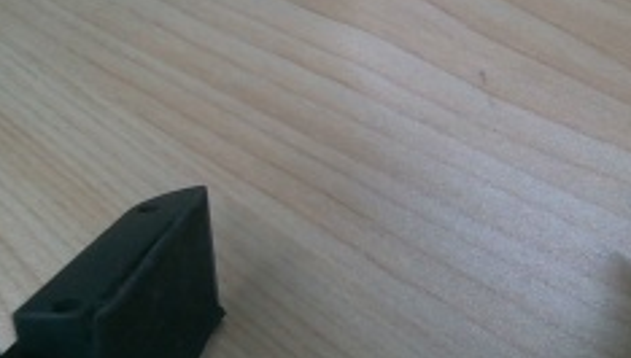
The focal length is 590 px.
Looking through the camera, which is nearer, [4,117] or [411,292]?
[411,292]

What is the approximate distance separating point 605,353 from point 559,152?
0.05 metres

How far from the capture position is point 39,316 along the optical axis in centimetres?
6.9

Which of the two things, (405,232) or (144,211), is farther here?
(405,232)

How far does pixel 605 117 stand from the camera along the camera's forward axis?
0.480 ft

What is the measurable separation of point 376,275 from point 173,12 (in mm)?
104

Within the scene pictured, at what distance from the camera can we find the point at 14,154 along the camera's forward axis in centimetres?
17.4

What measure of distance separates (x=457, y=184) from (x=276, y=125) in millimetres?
52

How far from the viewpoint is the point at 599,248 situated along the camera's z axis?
0.439ft

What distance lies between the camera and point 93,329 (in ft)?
0.23

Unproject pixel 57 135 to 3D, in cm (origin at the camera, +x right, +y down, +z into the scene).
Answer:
(-7.1, -1.2, 17.4)

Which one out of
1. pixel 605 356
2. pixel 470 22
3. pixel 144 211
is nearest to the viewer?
pixel 144 211

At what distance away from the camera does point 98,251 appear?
0.272 ft

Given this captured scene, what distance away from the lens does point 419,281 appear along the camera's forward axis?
0.14 metres

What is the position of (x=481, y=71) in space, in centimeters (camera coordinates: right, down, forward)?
(4.6, -3.0, 15.8)

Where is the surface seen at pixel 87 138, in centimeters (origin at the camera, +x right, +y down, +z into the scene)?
(-6.3, -1.1, 17.2)

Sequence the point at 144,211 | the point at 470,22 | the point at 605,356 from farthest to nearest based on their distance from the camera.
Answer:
the point at 470,22 → the point at 605,356 → the point at 144,211

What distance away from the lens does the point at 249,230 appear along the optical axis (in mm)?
153

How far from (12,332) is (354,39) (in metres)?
0.12

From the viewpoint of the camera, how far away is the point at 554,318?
13.0cm

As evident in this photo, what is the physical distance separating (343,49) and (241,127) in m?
0.04

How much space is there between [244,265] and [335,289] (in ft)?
0.08
